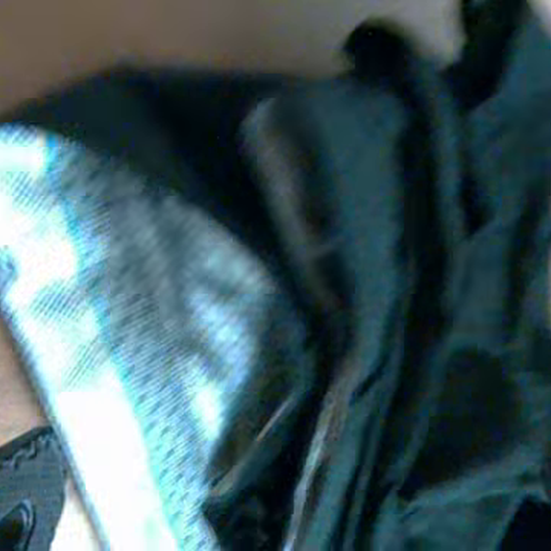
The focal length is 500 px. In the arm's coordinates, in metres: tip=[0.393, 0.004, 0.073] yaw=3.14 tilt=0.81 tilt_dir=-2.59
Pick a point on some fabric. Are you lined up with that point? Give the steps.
Fabric: pixel (233, 170)
Where the gripper would land if lowered straight down: (121, 363)
Error right in the image ≈ 0.040 m
Error up in the image ≈ 0.066 m
Image right, in the arm's axes = (cos(yaw), sin(yaw)) = (cos(3.14), sin(3.14)) = (-1.000, 0.002)
Image up, in the arm's axes = (-sin(yaw), cos(yaw)) = (-0.002, -1.000)
Move = error right × image right + error up × image up = 0.040 × (-1.000, 0.002) + 0.066 × (-0.002, -1.000) = (-0.040, -0.066) m
Goal = tip + move = (0.393, 0.004) + (-0.040, -0.066) = (0.353, -0.062) m
Length of the move = √((-0.040)² + (-0.066)²) = 0.077 m
Lined up (within 0.02 m)? 0.077 ≥ 0.02, so no
